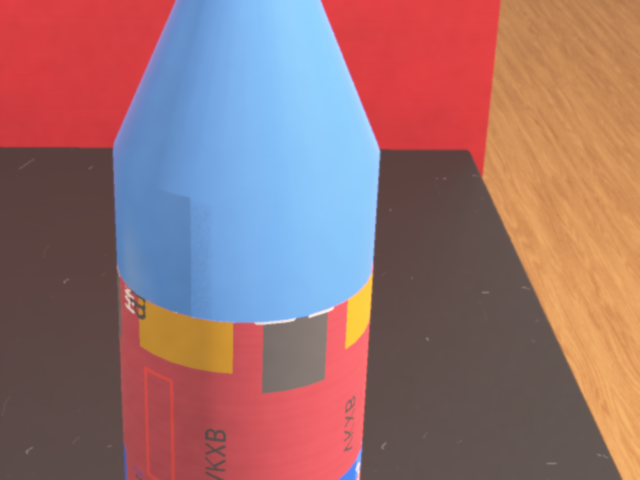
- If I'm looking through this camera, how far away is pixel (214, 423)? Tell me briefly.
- It's about 14 in away.
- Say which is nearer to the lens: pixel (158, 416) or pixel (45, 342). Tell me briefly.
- Pixel (158, 416), it seems.
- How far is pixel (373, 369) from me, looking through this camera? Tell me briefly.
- Pixel (373, 369) sits about 24 in away.
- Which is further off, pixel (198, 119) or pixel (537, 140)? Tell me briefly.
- That would be pixel (537, 140).
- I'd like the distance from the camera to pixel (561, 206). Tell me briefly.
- Somewhere near 93 in.
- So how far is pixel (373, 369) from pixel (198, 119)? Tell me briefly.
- About 12 in apart.
